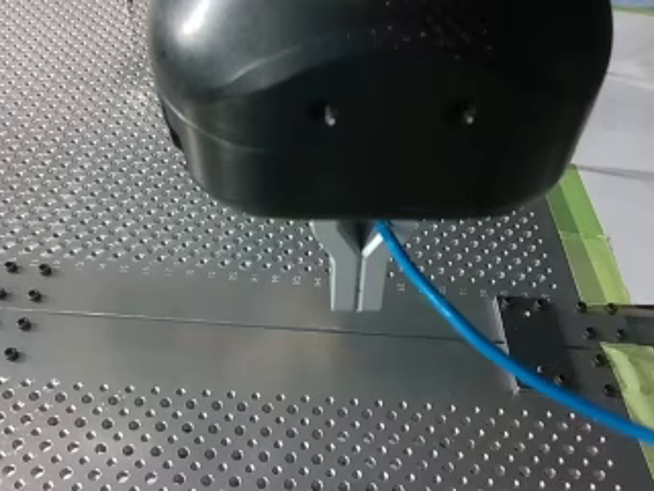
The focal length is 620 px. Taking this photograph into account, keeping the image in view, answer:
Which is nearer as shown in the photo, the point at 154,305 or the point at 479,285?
the point at 154,305

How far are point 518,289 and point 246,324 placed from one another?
0.264 m

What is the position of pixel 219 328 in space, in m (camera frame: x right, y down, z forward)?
(-0.093, 0.072, 0.535)

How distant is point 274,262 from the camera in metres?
0.593

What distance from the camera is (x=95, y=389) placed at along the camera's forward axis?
0.482 meters

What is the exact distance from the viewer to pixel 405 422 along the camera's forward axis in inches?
19.40

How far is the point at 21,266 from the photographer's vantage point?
21.87 inches

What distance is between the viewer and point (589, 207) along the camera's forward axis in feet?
2.297

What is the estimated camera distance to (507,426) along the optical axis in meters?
0.501

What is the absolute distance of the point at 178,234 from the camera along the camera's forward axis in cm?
60.5

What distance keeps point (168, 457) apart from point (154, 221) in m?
0.247

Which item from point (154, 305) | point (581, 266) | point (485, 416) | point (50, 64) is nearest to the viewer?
point (485, 416)

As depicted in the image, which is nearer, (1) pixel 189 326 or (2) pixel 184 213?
(1) pixel 189 326

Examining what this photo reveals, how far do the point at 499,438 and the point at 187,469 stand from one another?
24.3cm

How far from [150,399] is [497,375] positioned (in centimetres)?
29.0

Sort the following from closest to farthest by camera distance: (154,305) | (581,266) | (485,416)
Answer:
(485,416) < (154,305) < (581,266)

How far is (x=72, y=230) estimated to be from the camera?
59.3 centimetres

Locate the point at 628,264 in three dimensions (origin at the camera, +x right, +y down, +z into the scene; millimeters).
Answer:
(308, 20, 644)

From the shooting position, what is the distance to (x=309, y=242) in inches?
24.30

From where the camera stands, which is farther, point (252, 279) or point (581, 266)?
point (581, 266)

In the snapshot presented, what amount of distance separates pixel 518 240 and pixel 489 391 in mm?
192

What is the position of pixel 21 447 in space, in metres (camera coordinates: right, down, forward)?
(-0.225, 0.148, 0.449)

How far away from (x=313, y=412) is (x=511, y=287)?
23.9 centimetres
